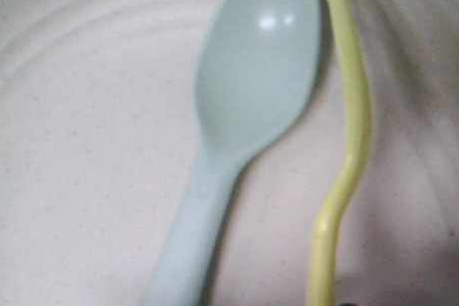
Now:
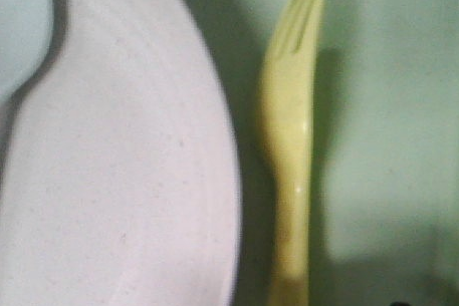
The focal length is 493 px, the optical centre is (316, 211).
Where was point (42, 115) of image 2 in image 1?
[284, 178]
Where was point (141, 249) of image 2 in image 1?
out of view
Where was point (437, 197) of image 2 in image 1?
out of view
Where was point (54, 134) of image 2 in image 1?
[296, 202]
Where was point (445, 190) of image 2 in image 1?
out of view
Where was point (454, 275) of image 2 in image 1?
out of view
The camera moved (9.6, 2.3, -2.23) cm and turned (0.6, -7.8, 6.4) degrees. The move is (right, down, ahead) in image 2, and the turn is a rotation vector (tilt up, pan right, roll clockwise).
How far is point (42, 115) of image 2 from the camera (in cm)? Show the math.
Same point in image 1: (284, 178)
Lens distortion: small
Without the rotation = (284, 178) rotated by (-0.6, 7.8, -6.4) degrees = (348, 183)
Parallax in x = 348 − 42 = 306 px
Pixels from centre = 348 − 316 = 32 px
Depth = (focal length × move right − pixels from centre × move ahead) / parallax = (493 × 9.6 − 32 × (-2.23)) / 306 = (4732.8 − (-71.36)) / 306 = 4804.16 / 306 = 15.7 cm
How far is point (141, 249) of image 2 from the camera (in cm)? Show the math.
Same point in image 1: out of view, so can't triangulate
Depth by eye ≈ 15.3 cm
